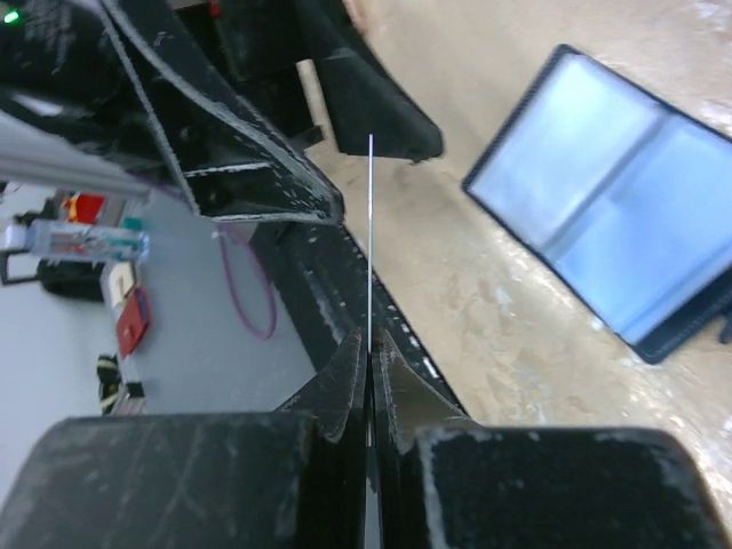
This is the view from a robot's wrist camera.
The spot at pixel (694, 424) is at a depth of 217 mm.
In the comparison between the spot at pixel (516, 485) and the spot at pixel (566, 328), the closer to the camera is the spot at pixel (516, 485).
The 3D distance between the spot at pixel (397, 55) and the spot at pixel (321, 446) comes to 383 mm.
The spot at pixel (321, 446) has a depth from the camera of 41 mm.
